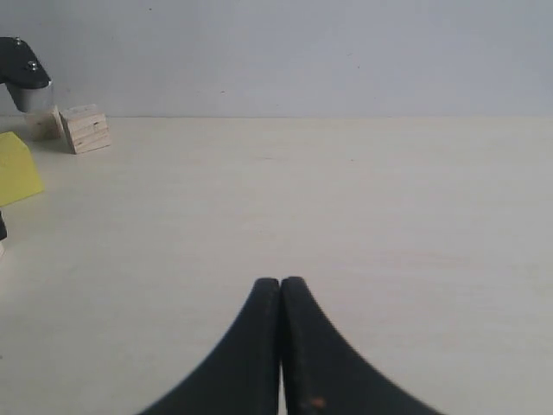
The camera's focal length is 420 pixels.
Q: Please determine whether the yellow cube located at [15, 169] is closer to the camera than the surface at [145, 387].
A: no
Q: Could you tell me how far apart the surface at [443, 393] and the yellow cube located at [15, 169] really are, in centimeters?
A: They're about 47.2 centimeters apart.
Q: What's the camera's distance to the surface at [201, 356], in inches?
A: It's 12.3 inches away.
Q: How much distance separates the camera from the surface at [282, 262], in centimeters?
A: Roughly 39.7 centimeters from the viewpoint.
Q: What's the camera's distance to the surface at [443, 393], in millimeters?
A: Depth: 285 millimeters.
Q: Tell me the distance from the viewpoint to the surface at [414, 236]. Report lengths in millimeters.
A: Approximately 426 millimeters.
